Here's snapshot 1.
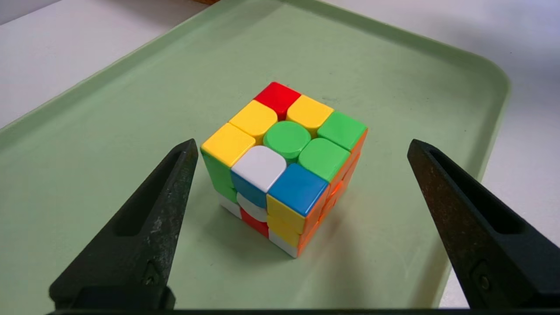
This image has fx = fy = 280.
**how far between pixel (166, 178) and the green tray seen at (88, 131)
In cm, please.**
about 14.2 cm

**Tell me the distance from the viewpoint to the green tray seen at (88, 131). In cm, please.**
about 19.6 cm

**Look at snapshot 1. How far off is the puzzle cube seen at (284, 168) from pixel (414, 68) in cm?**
about 18.7 cm

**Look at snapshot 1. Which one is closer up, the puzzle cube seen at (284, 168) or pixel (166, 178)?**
pixel (166, 178)

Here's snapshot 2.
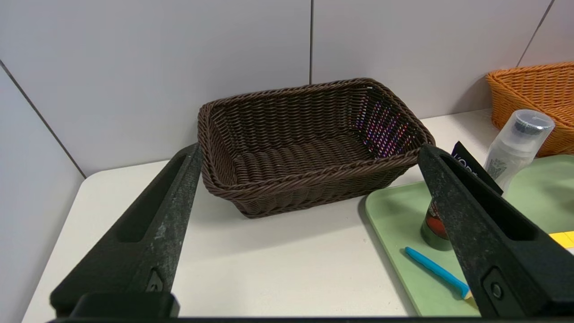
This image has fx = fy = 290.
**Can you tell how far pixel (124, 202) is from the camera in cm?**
about 44.4 cm

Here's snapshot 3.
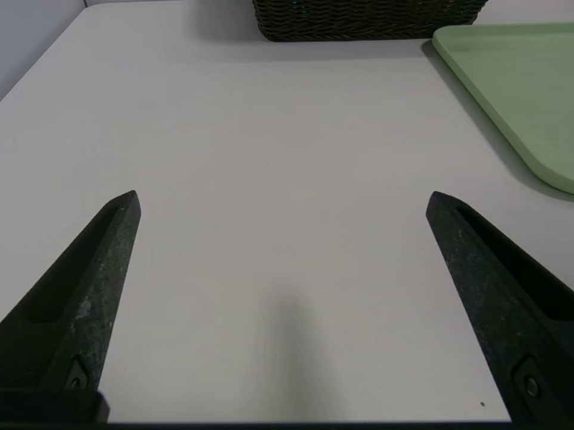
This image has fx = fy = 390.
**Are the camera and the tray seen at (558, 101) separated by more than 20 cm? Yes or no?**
yes

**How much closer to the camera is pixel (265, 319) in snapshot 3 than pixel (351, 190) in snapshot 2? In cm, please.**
20.7 cm

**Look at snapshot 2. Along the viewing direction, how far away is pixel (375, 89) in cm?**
about 46.7 cm

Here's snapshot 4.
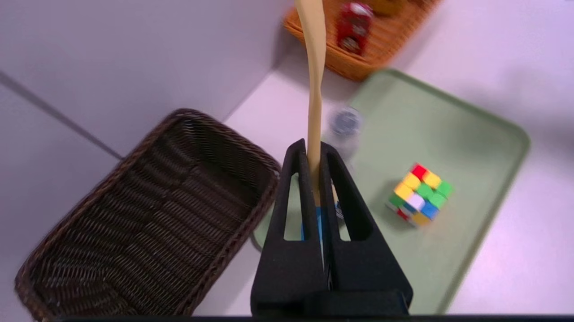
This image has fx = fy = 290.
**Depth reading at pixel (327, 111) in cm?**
about 50.3 cm

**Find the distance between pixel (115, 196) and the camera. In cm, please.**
about 37.9 cm

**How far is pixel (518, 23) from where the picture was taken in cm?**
about 53.4 cm

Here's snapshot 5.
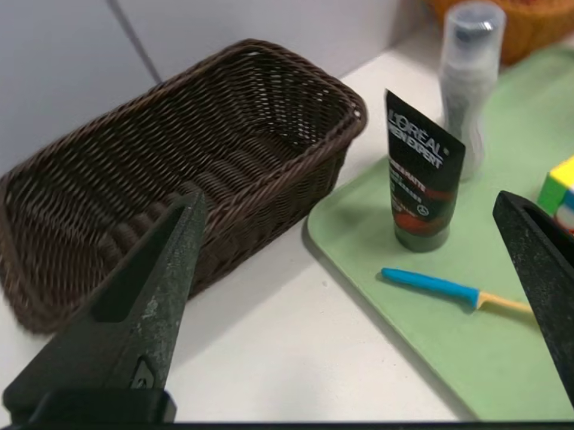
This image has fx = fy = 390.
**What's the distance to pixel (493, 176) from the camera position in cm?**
about 34.5 cm

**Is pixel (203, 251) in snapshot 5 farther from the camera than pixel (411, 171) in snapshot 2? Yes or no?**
no

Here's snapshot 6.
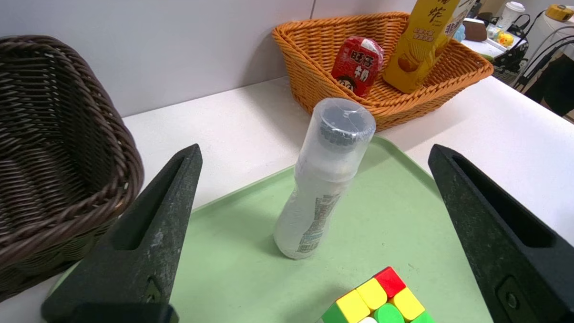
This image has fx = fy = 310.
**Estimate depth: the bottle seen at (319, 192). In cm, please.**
about 20.4 cm

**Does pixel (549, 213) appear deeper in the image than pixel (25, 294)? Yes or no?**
yes

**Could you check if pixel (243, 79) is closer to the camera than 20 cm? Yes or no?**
no

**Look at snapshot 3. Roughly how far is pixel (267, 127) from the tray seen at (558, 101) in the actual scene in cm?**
about 24.7 cm

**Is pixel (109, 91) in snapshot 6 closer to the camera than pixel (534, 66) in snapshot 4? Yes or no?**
yes

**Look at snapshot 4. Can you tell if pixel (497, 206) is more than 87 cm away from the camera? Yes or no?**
no

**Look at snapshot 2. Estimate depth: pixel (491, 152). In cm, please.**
about 34.6 cm

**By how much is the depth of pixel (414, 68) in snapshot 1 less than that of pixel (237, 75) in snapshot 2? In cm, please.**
19.6 cm

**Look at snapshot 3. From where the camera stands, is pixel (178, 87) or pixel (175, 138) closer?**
pixel (175, 138)

